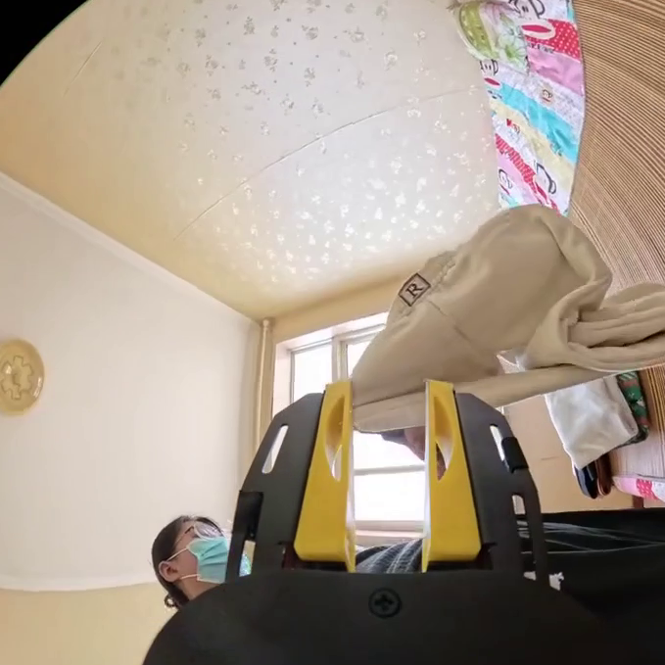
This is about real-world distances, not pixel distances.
> Please determine how far apart the point at (x=375, y=511) and the point at (x=286, y=337) are.
1.83 meters
> Is it more than 2 meters from the camera to the point at (x=350, y=164)? Reply YES or NO.
NO
> how far between the point at (x=263, y=178) and the point at (x=521, y=420)
2.07 meters
